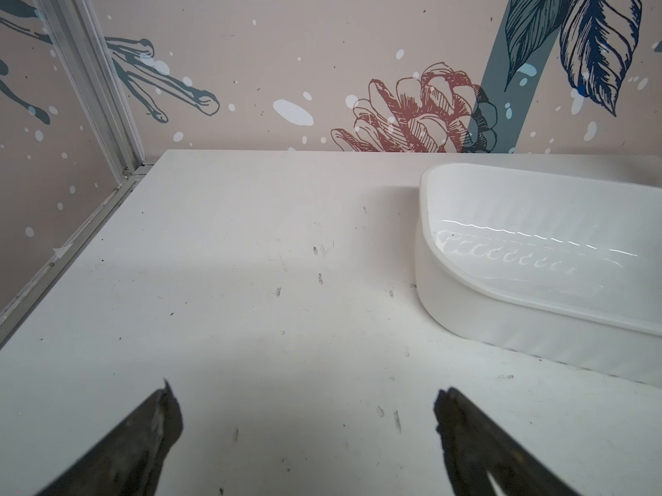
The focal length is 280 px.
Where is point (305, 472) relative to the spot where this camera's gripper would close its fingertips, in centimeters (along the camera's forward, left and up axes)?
(6.0, 0.5, -6.8)

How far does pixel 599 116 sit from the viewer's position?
0.48 m

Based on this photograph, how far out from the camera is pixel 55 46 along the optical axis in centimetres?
30.2

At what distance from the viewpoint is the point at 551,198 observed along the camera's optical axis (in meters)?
0.29

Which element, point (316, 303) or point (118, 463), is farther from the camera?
point (316, 303)

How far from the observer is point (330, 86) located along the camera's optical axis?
1.341 ft

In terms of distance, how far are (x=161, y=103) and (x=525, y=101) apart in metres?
0.55

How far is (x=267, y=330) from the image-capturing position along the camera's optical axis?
0.21m

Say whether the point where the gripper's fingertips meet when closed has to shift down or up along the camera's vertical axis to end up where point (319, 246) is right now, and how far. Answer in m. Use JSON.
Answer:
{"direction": "up", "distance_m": 0.050}

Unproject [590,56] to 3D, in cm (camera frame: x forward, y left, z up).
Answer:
(42.8, -36.2, 25.4)

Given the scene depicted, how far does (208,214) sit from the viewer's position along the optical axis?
30.9cm

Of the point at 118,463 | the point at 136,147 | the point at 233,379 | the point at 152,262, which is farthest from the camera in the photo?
the point at 136,147

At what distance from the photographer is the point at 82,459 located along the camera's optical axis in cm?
6.0

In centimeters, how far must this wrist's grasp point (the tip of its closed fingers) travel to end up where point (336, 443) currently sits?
9.4

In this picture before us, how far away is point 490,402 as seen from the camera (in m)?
0.20

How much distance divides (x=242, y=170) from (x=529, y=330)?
1.154ft

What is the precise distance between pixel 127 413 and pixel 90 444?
21 millimetres

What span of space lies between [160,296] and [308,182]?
0.22 meters

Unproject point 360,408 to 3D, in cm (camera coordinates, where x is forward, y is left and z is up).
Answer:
(18.3, -1.7, -9.6)

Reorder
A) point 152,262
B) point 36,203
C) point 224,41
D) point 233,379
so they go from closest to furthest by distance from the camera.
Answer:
point 233,379 < point 152,262 < point 36,203 < point 224,41

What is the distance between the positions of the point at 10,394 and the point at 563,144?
72.5cm

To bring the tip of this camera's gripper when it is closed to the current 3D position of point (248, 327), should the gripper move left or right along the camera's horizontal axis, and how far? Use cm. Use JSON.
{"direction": "left", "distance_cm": 5.6}

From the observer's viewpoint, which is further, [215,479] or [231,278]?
[231,278]

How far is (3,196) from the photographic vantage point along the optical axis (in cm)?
25.1

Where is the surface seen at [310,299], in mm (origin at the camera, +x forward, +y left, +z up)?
(239, 19, -41)

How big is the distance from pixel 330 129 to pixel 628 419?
417mm

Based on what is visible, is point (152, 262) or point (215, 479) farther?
point (152, 262)
